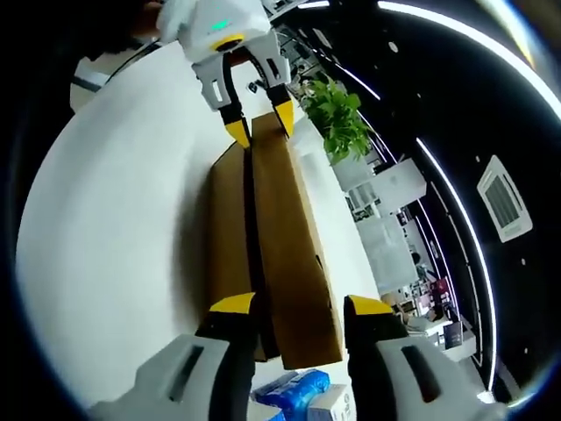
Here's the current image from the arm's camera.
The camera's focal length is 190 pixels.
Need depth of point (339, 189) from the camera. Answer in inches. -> 43.0
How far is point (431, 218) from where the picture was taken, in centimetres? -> 450.8
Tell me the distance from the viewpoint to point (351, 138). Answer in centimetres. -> 62.9
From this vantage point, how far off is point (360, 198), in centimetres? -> 325.6
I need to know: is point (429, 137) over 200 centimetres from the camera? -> yes
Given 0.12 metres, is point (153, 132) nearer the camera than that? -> no
